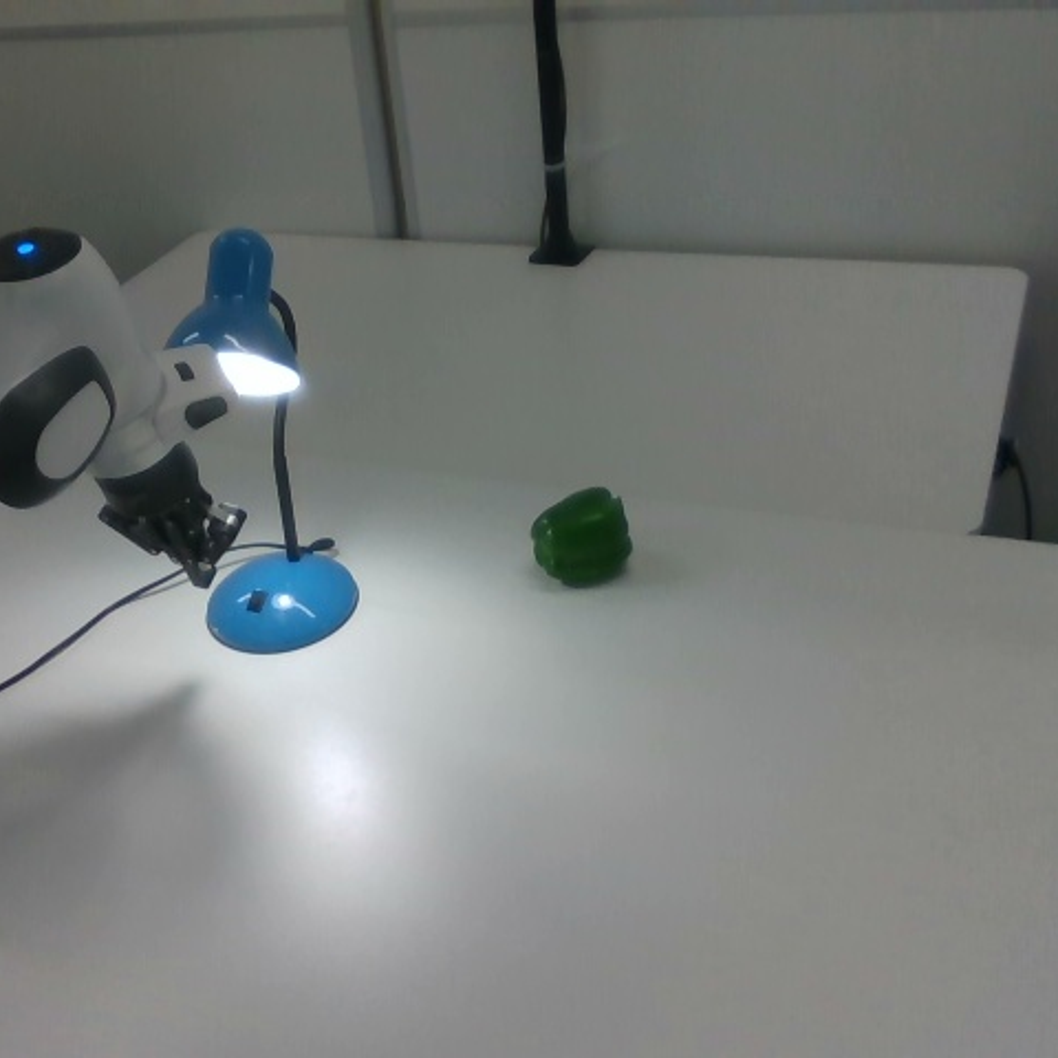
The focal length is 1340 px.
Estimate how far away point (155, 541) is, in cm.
107.4
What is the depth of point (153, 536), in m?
1.07
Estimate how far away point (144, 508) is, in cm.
100.4
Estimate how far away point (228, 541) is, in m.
1.05
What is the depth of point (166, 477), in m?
0.99
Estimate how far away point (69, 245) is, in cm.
86.3
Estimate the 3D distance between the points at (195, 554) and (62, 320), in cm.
27.9
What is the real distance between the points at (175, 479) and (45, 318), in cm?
19.0
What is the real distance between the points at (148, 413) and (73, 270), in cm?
12.7
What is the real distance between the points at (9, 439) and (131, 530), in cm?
26.7
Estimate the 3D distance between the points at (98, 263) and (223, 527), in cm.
24.5
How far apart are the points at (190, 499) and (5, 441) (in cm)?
21.6
